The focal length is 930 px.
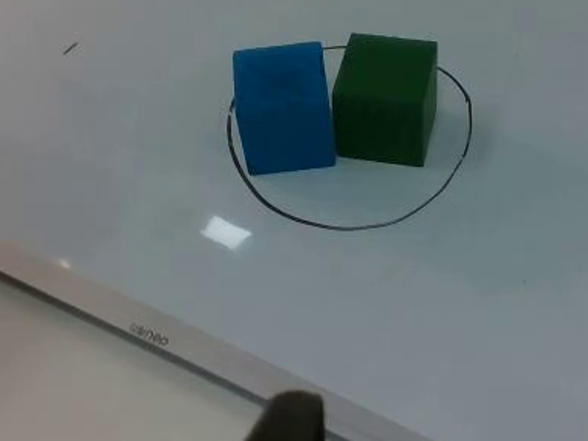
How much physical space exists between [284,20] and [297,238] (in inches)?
7.23

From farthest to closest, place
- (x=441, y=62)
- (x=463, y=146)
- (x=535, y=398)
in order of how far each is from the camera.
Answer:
(x=441, y=62)
(x=463, y=146)
(x=535, y=398)

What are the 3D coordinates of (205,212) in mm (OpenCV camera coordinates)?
(-47, -5, 507)

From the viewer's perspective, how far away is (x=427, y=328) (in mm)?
444

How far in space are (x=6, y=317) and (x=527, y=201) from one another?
10.68 inches

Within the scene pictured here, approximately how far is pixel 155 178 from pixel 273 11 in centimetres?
15.8

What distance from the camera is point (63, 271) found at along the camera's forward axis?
0.49 m

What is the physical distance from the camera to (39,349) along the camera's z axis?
463 mm

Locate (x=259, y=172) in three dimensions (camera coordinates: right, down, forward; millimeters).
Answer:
(-19, -27, 515)

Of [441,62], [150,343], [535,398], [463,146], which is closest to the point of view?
[535,398]

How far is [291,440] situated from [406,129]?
15.58 inches

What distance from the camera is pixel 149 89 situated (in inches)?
22.65

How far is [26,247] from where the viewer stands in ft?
1.65

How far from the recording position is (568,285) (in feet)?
1.48

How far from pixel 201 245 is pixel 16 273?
95 mm

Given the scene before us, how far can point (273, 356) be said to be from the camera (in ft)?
1.46

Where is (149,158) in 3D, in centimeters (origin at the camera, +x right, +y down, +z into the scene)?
(-8.2, -3.5, 53.7)

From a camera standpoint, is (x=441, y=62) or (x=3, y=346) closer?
(x=3, y=346)

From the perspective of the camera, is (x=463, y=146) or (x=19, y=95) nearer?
(x=463, y=146)

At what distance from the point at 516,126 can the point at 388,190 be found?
0.09 metres

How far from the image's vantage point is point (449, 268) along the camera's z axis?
465 mm

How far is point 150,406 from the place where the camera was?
1.428ft

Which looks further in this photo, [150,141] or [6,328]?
[150,141]
